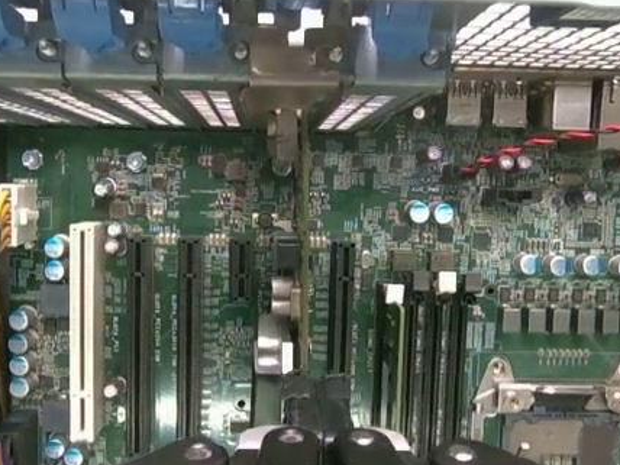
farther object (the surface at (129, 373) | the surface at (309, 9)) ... the surface at (129, 373)
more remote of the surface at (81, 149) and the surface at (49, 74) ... the surface at (81, 149)
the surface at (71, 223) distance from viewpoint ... 22.4 centimeters
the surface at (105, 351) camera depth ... 22.8 centimeters
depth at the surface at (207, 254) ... 23.0 centimeters
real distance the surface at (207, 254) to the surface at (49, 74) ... 12.1 centimeters
